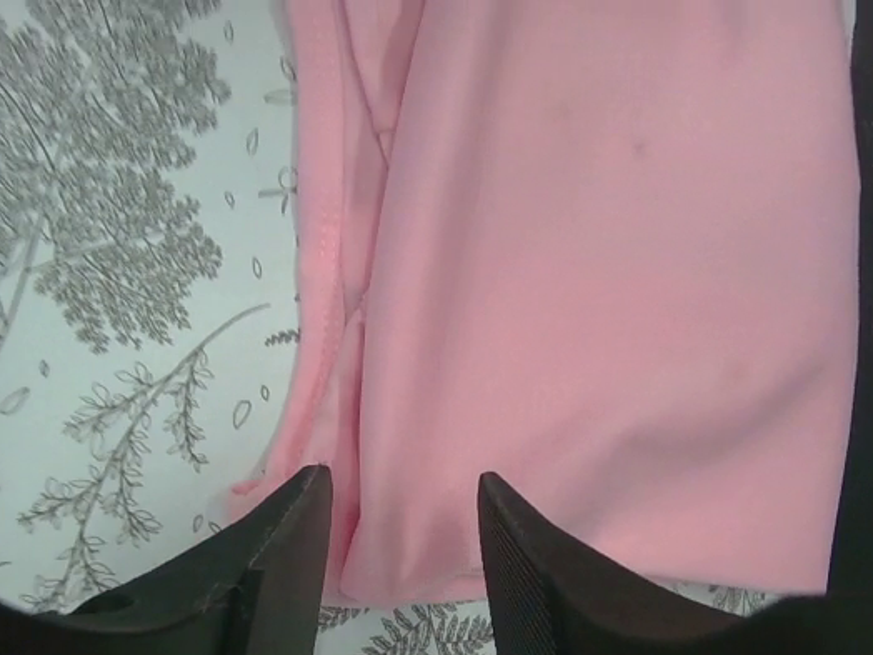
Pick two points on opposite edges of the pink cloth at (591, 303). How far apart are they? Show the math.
Real size ~ 18.2 cm
Endpoints: (302, 303), (855, 303)
Size in pixels = 855 - 302 = 553 px
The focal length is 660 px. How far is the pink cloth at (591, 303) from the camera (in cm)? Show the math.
Distance from the camera = focal length * real size / size in pixels = 660 * 18.2 / 553 = 21.7 cm
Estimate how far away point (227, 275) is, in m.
0.192
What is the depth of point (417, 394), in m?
0.182
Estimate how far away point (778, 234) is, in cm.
21.2
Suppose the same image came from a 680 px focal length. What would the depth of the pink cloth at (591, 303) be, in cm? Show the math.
Distance from the camera = focal length * real size / size in pixels = 680 * 18.2 / 553 = 22.4 cm
